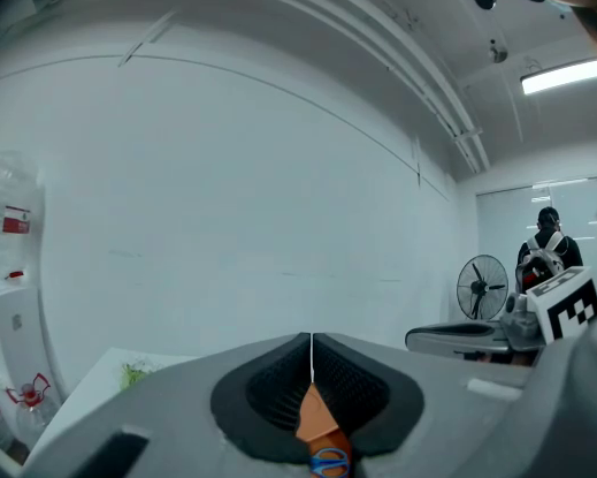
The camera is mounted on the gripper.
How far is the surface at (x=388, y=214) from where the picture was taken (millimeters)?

1200 mm, roughly.

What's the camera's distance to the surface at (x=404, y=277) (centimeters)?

Estimated at 124.4 cm.

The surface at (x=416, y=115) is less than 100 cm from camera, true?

No.

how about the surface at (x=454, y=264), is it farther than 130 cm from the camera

Yes.

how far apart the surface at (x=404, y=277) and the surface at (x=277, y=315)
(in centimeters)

Looks like 106.4 cm.

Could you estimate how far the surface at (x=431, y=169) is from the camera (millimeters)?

1672 mm, roughly.

